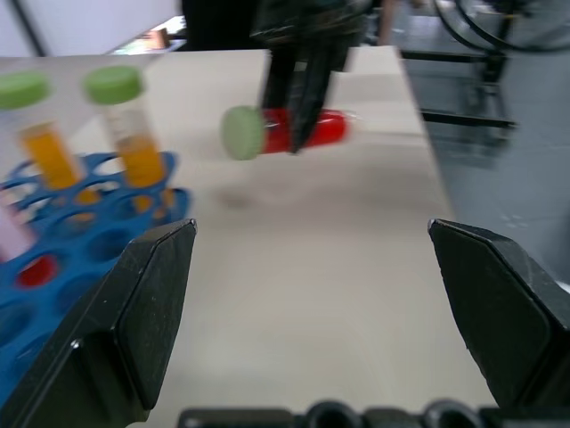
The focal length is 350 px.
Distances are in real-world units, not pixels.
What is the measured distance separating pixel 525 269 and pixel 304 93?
0.595ft

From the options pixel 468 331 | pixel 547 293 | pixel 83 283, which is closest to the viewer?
pixel 547 293

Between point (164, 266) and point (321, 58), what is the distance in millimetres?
181

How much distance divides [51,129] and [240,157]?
126mm

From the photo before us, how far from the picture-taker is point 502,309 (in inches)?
2.73

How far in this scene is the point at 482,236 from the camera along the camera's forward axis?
0.079 meters

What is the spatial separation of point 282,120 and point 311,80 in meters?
0.032

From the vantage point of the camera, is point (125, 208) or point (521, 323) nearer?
point (521, 323)

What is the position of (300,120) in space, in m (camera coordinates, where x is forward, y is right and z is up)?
(0.227, 0.011, 0.060)

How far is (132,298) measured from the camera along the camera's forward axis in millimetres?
63

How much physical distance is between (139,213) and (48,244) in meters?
0.055

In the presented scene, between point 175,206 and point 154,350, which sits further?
point 175,206

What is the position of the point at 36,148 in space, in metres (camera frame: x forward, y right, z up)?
(0.234, -0.167, 0.044)

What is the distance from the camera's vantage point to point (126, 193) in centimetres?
24.2

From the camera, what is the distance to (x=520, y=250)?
72mm

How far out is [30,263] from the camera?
0.198 metres

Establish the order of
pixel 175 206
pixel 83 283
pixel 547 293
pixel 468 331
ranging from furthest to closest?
pixel 175 206 > pixel 83 283 > pixel 468 331 > pixel 547 293

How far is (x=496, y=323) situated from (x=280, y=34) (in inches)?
8.09

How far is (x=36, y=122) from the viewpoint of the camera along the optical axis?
222 mm

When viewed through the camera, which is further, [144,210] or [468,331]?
[144,210]

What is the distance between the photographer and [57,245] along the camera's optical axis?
20.8 centimetres

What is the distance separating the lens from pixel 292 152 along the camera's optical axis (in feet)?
0.791

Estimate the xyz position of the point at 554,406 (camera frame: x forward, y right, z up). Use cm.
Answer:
(6.1, 4.7, -3.4)
